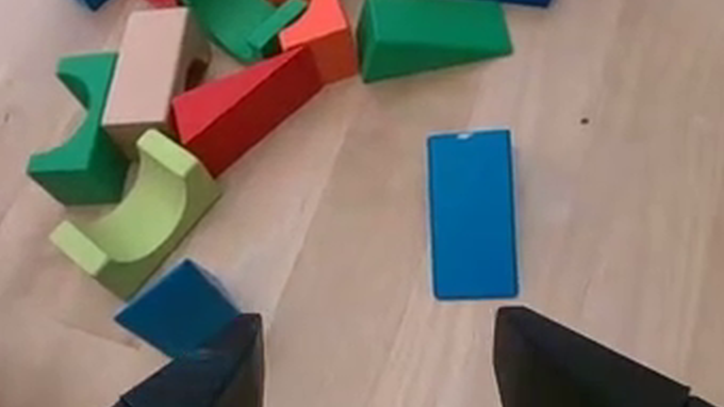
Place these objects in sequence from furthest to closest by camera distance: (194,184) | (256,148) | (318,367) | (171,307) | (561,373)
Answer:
(256,148) > (194,184) > (318,367) > (171,307) > (561,373)

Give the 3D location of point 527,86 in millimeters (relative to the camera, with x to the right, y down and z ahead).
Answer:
(67, -48, 290)

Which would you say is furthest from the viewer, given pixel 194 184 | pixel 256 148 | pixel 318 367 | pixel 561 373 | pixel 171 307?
pixel 256 148

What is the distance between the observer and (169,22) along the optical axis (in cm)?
30.1

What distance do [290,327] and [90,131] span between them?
0.117 meters

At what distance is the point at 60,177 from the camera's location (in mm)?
278

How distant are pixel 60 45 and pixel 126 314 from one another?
194mm

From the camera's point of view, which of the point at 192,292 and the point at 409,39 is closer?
the point at 192,292

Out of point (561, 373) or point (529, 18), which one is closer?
point (561, 373)

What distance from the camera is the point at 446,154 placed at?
0.840 feet

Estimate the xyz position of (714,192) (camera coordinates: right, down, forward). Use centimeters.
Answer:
(12.5, -0.4, 25.6)

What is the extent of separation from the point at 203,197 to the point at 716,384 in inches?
7.66

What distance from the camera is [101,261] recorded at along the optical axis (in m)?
0.250

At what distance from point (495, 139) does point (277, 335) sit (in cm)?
10.7

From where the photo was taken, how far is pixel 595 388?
0.250ft

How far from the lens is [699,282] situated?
0.792ft

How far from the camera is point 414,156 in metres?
0.283

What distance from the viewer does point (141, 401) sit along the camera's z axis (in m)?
0.072

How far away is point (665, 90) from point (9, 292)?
280 mm

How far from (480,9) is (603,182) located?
0.305 ft

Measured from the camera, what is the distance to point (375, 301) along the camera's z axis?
0.256 m

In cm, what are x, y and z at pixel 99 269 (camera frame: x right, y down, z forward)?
(-9.8, 2.5, 25.0)
